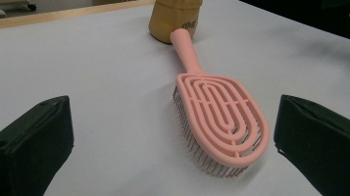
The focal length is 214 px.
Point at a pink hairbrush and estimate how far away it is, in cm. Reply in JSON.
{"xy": [218, 115], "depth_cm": 19.1}
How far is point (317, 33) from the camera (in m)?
0.487
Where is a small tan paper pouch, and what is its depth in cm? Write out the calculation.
Position in the image: (176, 13)
Edges: (153, 9), (197, 19)
Size in the image = sqrt((197 - 153)**2 + (19 - 9)**2) = 45 px
Real size ~ 7.4 cm
Distance from the camera = focal length * real size / size in the image = 214 * 7.4 / 45 = 35.2 cm
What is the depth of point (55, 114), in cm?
7.6
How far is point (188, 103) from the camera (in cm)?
19.2
